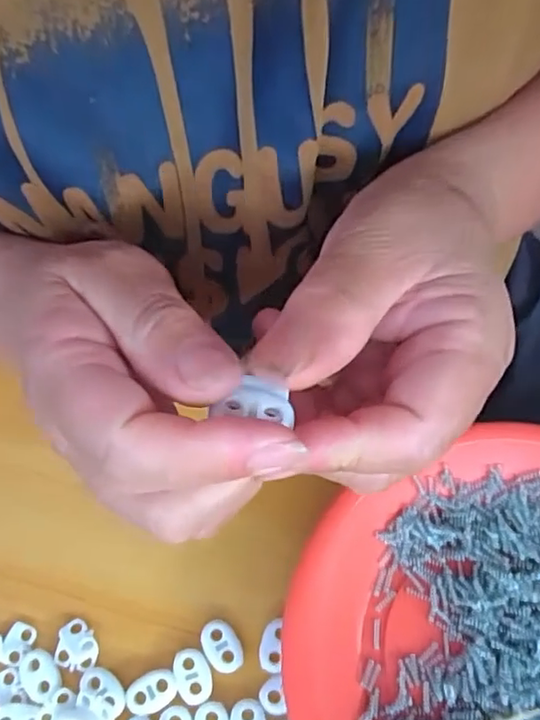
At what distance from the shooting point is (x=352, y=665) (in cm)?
22.6

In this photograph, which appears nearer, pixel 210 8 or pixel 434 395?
pixel 434 395

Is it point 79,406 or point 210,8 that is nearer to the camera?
point 79,406

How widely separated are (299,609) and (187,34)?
20.4 cm

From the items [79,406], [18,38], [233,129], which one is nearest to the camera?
[79,406]

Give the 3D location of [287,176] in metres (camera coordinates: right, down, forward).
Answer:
(0.005, -0.057, 0.208)

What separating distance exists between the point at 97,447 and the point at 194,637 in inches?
5.72

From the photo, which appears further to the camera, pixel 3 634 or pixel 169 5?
pixel 3 634

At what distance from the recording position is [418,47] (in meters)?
0.20

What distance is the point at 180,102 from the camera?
208 mm

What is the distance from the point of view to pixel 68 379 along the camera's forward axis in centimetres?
13.9

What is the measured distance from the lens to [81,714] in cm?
20.8

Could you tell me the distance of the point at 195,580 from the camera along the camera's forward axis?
0.24 metres

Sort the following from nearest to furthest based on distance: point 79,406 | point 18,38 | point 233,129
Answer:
point 79,406
point 18,38
point 233,129

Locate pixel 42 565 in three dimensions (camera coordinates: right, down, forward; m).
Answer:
(-0.106, 0.097, 0.246)

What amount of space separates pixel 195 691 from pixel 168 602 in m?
0.04

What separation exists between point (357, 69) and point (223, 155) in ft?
0.16

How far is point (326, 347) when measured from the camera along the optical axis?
5.71 inches

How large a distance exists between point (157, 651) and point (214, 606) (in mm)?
31

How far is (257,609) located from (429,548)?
0.08 meters

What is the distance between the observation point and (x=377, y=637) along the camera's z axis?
9.25 inches

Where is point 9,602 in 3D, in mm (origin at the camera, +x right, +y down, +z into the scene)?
(-119, 112, 237)

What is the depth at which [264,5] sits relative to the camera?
0.19 metres
